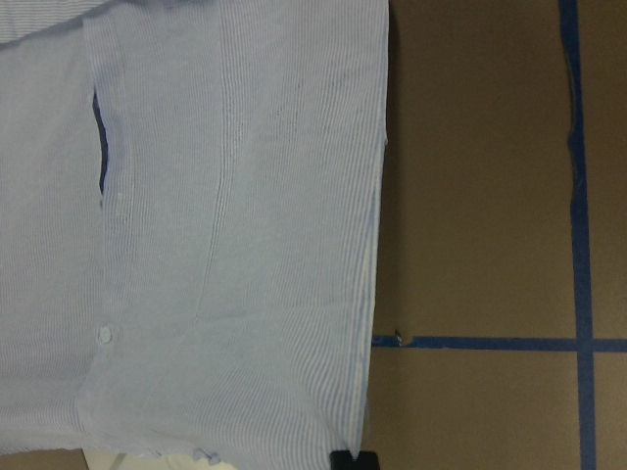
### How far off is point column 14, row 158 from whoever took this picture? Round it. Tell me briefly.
47 cm, roughly.

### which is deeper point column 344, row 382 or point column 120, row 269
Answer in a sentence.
Point column 120, row 269 is farther.

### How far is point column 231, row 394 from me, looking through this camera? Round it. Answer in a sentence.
The depth is 24 cm.

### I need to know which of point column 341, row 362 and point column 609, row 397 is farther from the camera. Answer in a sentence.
That's point column 609, row 397.

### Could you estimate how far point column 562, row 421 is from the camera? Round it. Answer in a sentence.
The depth is 33 cm.

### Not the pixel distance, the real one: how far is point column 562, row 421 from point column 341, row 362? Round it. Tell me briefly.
Looks like 22 cm.

